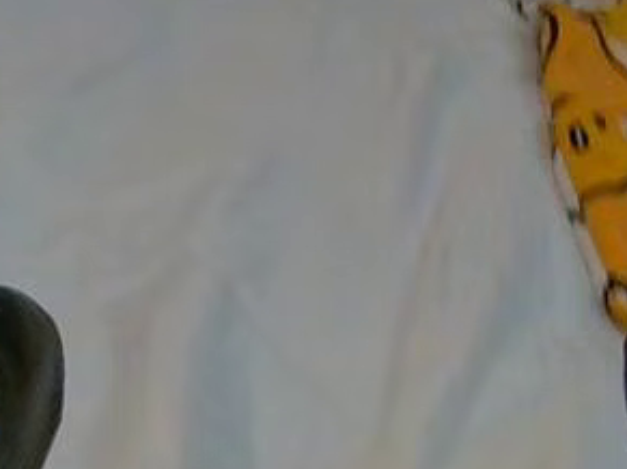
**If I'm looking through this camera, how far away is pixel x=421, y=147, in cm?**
about 47.7 cm

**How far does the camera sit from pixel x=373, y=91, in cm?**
about 52.9 cm

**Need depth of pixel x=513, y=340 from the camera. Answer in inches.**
about 13.6 in

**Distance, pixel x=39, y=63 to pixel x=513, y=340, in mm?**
about 302 mm

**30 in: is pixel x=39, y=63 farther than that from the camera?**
no

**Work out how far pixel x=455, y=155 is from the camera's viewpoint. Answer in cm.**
about 47.6 cm

